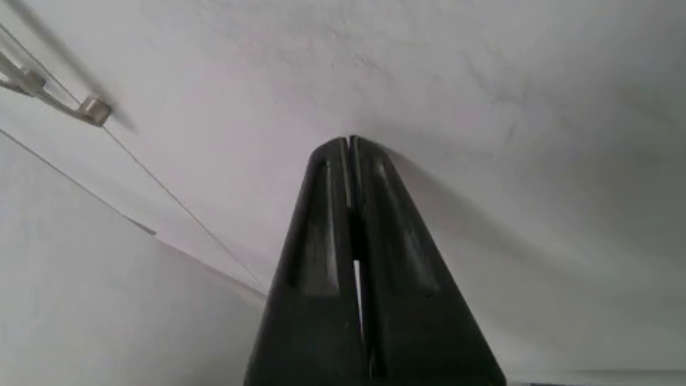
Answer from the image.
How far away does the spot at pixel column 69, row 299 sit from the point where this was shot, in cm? 83.4 cm
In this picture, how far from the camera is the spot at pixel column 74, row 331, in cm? 83.5 cm
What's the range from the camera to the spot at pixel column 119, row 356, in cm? 82.4 cm
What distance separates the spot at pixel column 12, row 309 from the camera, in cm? 84.9 cm
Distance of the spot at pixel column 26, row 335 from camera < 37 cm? No
